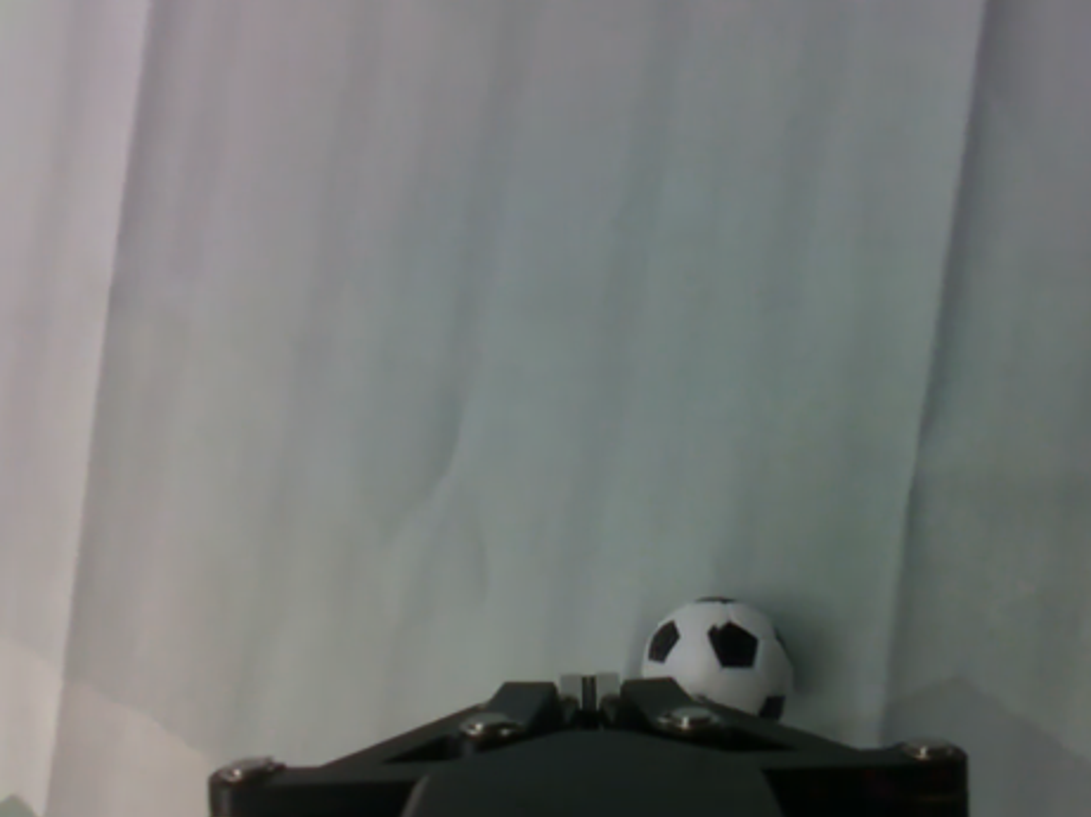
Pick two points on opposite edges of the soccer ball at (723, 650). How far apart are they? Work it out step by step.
True size ≈ 3.3 cm
Endpoints: (653, 631), (792, 670)
Apparent size = √((792 − 653)² + (670 − 631)²) = 144 px
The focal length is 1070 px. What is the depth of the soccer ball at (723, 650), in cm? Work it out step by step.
Depth = focal length × true size ÷ apparent size = 1070 × 3.3 ÷ 144 = 24.5 cm
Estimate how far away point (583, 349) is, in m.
0.273
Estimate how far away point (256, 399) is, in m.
0.283
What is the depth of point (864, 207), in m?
0.266
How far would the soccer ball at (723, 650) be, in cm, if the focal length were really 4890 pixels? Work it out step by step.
Depth = focal length × true size ÷ apparent size = 4890 × 3.3 ÷ 144 = 112.1 cm
